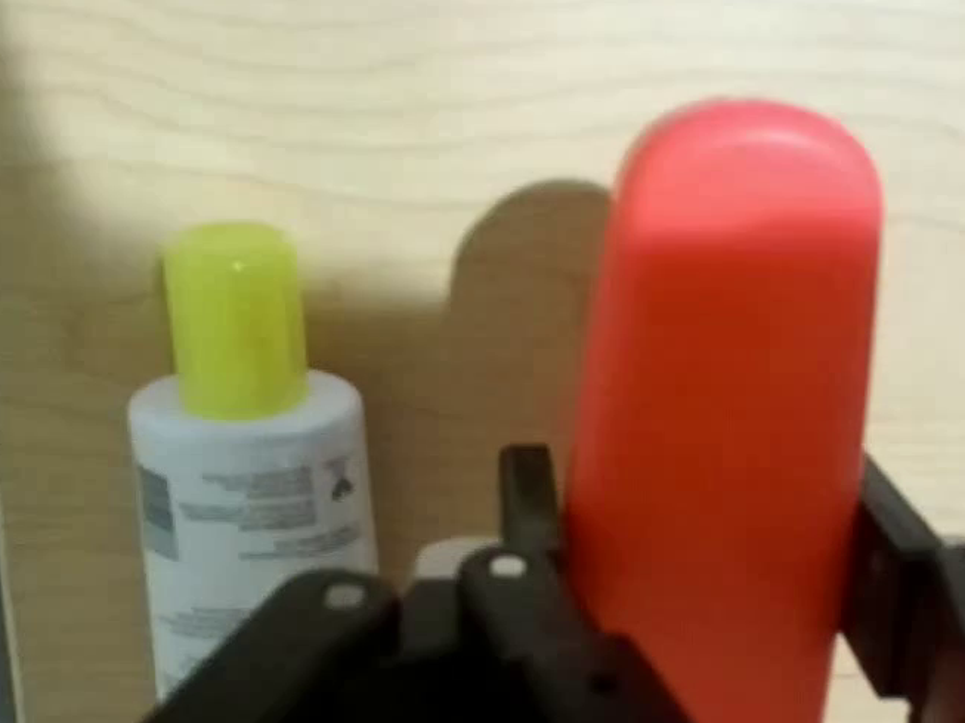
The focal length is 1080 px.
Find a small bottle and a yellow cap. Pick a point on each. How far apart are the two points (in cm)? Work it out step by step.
Small bottle: pixel (246, 425), depth ~ 18.4 cm
Yellow cap: pixel (232, 284), depth ~ 17.7 cm
Difference across the image ~ 2.3 cm
Depth difference = 18.4 - 17.7 = 0.7 cm
Total distance = sqrt(difference across the image**2 + depth difference**2) = sqrt(2.3**2 + 0.7**2) = 2.4 cm
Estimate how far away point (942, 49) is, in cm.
18.9
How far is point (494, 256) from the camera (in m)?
0.199
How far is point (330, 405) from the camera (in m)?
0.190
